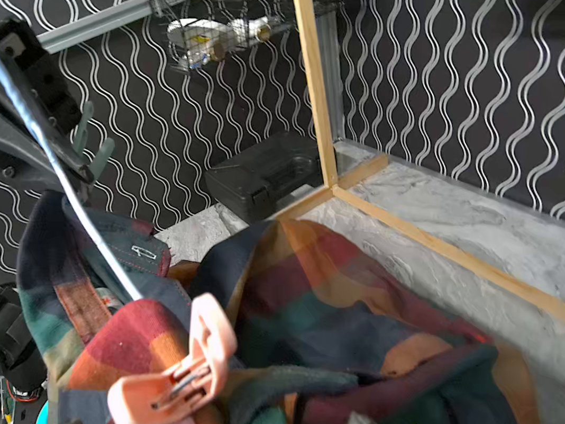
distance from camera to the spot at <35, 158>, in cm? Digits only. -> 17.4
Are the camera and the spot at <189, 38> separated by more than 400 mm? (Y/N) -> Y
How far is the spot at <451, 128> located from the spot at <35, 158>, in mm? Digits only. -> 684
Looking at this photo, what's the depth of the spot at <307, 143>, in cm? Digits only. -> 79.7
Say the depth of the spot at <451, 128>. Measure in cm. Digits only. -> 70.2
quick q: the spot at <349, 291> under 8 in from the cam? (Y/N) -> N
